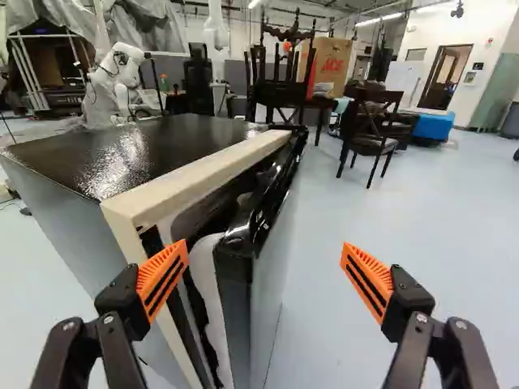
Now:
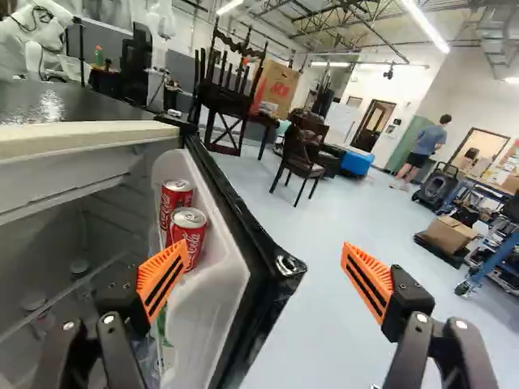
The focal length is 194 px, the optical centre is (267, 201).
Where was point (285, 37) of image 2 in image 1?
[320, 7]
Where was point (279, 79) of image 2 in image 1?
[330, 54]
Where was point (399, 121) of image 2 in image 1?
[480, 65]
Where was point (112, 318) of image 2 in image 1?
on the gripper
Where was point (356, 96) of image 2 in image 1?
[417, 47]
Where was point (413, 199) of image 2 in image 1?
[516, 159]
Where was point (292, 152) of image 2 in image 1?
[358, 130]
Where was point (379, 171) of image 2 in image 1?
[462, 131]
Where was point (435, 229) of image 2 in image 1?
out of view
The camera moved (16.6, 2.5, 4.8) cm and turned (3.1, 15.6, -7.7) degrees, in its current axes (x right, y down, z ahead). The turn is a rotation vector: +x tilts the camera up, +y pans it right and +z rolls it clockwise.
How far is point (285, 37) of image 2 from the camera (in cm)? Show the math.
Same point in image 1: (320, 7)
Lens distortion: too large to triangulate
Depth by eye ≈ 661.1 cm
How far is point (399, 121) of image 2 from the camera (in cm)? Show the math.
Same point in image 1: (480, 65)
Lens distortion: too large to triangulate
Depth by eye ≈ 611.5 cm
